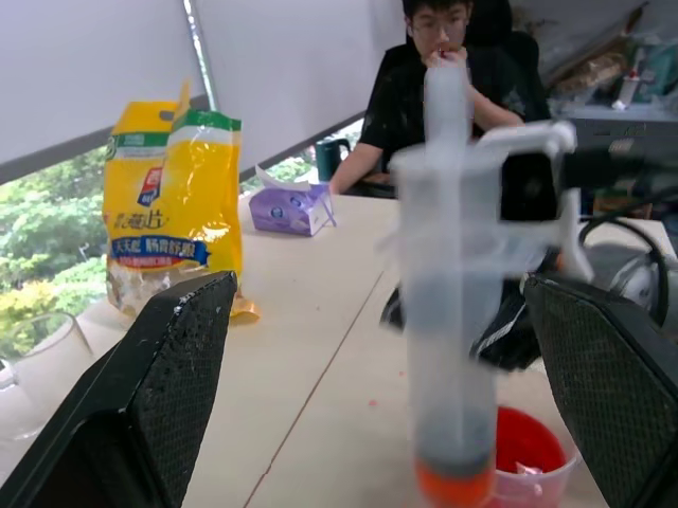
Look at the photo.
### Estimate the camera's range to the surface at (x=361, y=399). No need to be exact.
The depth is 40 centimeters.

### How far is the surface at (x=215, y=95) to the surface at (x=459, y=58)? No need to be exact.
roughly 65 centimeters

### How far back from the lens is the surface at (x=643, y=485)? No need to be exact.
Its depth is about 6 centimeters.

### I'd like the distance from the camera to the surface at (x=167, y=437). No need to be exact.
Somewhere near 7 centimeters.

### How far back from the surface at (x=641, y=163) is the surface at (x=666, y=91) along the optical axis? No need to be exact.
About 109 centimeters.

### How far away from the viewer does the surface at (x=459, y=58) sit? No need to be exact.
Estimated at 111 centimeters.

